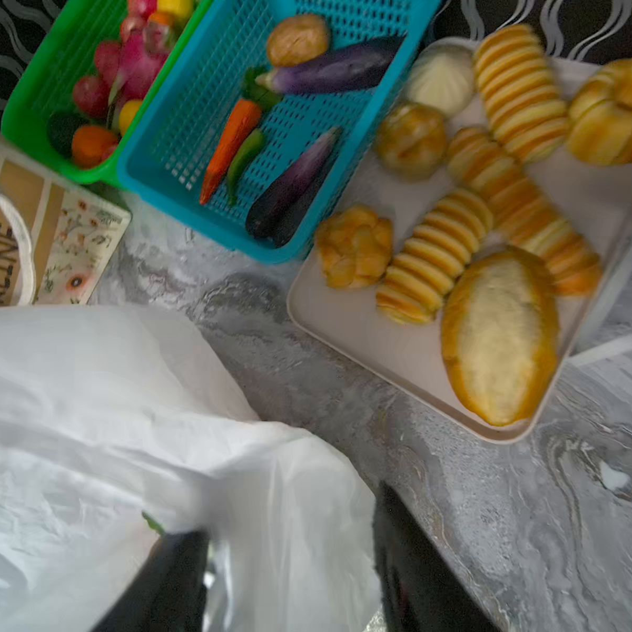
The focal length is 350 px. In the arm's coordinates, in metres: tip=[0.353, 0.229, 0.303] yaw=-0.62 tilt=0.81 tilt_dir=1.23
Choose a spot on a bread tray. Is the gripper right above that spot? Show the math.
Bread tray: at (596, 196)
Where the gripper would land: (369, 446)
Gap right in the image ~ 0.240 m
Gap up in the image ~ 0.220 m
Image right, in the arm's axes = (cos(yaw), sin(yaw)) = (cos(-0.62), sin(-0.62)) = (0.814, -0.581)
Image up, in the arm's axes = (-sin(yaw), cos(yaw)) = (0.581, 0.814)
Move = gap right * image right + gap up * image up = 0.240 * (0.814, -0.581) + 0.220 * (0.581, 0.814) = (0.323, 0.040) m
Target = tip + move = (0.353, 0.229) + (0.323, 0.040) = (0.676, 0.269) m
Distance to move = sqrt(0.323**2 + 0.040**2) = 0.325 m
Lined up (within 0.02 m)? 0.325 >= 0.02, so no
